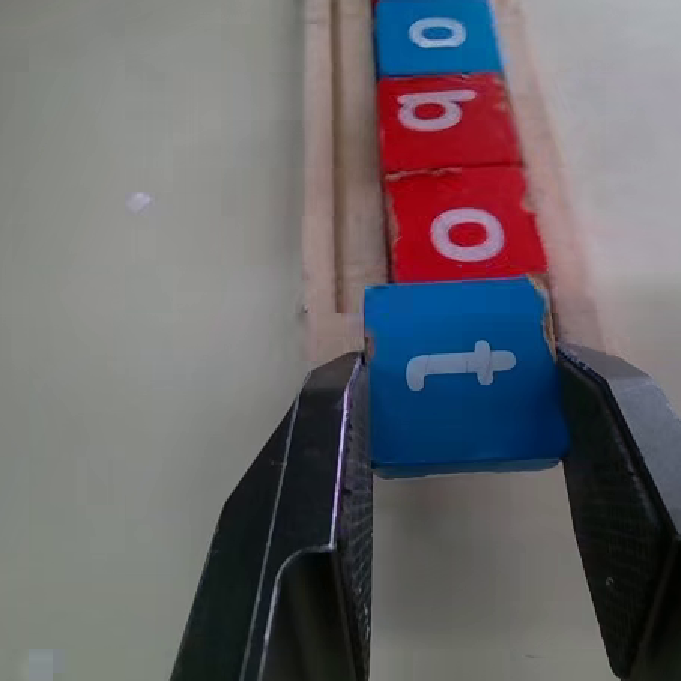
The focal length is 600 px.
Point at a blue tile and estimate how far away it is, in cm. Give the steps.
Position in the image: (429, 35)
Edges: (376, 37), (495, 31)
Size in pixels = √((495 − 376)² + (37 − 31)²) = 119 px
True size ≈ 3.0 cm
Depth = focal length × true size / size in pixels = 600 × 3.0 / 119 = 15.1 cm
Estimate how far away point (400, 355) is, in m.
0.096
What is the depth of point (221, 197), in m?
0.139
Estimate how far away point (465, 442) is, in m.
0.089
